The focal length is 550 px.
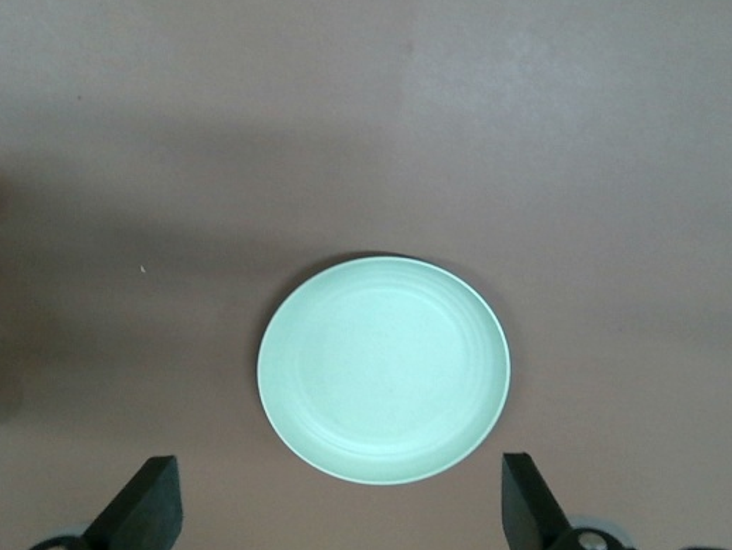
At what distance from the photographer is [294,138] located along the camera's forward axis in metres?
0.45

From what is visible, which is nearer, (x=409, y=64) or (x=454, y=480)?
(x=409, y=64)

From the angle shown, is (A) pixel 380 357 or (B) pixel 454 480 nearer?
(A) pixel 380 357

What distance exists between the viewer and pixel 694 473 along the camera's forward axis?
539 millimetres

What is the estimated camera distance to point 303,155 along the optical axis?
1.486ft

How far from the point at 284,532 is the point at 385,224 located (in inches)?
13.38

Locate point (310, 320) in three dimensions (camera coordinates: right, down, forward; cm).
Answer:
(-4.9, 4.1, 48.8)

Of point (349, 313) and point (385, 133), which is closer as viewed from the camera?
point (385, 133)

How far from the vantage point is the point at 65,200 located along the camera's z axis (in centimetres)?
46.8

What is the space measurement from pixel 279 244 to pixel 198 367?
0.14 meters

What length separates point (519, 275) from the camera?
481 millimetres

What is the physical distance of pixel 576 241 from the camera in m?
0.47

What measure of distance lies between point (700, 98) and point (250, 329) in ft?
1.41

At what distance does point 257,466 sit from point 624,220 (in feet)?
1.36

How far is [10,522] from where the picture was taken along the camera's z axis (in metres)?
0.57

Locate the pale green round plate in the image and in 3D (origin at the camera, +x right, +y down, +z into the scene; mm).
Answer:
(384, 370), at (17, 88, 506)

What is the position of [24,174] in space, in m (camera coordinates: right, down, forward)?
(-0.288, -0.085, 0.461)

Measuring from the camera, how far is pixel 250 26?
423mm
